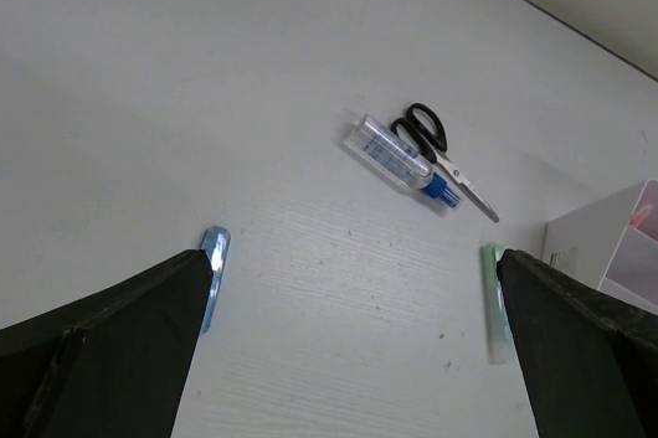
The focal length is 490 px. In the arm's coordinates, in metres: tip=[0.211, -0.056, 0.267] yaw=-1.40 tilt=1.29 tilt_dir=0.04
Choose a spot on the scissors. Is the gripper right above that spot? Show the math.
Scissors: at (432, 143)
Going straight down, the gripper lands at: (222, 341)
Offset right in the image ≈ 0.194 m
Offset up in the image ≈ 0.213 m
Image right, in the arm's axes = (cos(yaw), sin(yaw)) = (cos(-1.40), sin(-1.40)) = (0.170, -0.985)
Image up, in the arm's axes = (-sin(yaw), cos(yaw)) = (0.985, 0.170)
Move = offset right * image right + offset up * image up = 0.194 * (0.170, -0.985) + 0.213 * (0.985, 0.170) = (0.243, -0.155) m
Target = tip + move = (0.211, -0.056) + (0.243, -0.155) = (0.454, -0.211) m
Distance to move = sqrt(0.243^2 + (-0.155)^2) = 0.288 m
Lined up (within 0.02 m)? 0.288 >= 0.02, so no
